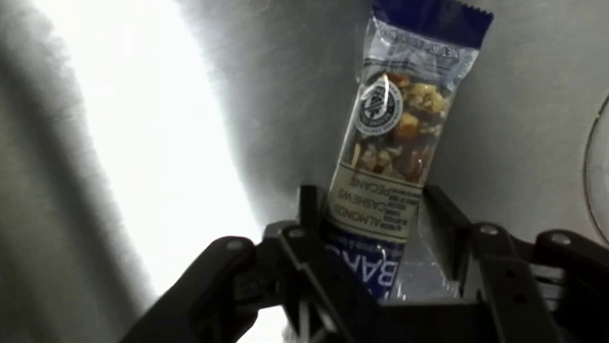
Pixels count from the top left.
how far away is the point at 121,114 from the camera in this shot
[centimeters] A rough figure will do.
Approximately 16 cm.
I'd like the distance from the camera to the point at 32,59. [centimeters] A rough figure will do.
Approximately 15 cm.
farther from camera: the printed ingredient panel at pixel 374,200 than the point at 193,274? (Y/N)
Y.
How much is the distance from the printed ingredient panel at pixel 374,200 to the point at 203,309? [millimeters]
Approximately 75 mm.
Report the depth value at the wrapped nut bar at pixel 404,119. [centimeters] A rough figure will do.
Approximately 14 cm.
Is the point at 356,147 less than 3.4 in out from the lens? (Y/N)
N.
